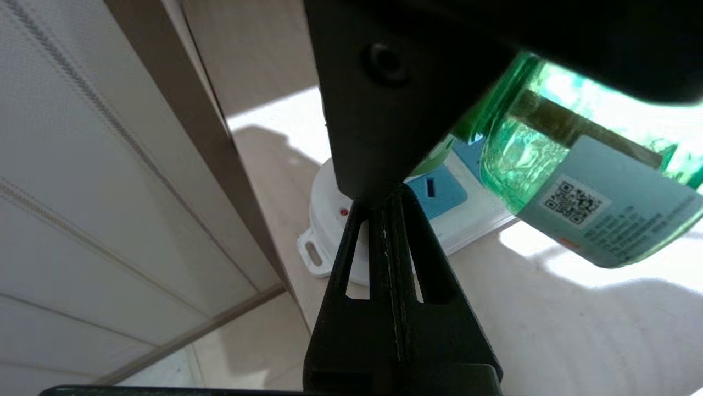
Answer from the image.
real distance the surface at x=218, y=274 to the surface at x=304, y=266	566 millimeters
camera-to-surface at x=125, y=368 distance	770 millimeters
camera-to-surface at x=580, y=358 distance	134 millimeters
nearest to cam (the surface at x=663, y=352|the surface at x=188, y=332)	the surface at x=663, y=352
